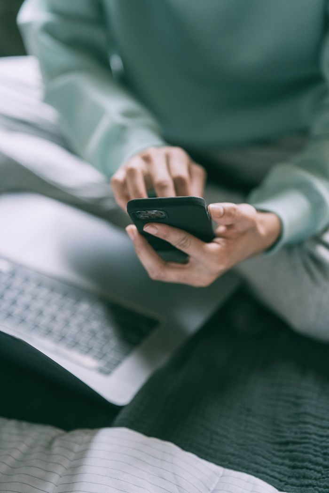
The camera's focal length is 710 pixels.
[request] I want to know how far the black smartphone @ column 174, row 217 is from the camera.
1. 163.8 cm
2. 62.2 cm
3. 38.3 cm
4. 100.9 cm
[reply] 2. 62.2 cm
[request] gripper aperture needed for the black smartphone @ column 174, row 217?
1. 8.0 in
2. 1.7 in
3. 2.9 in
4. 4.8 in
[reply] 3. 2.9 in
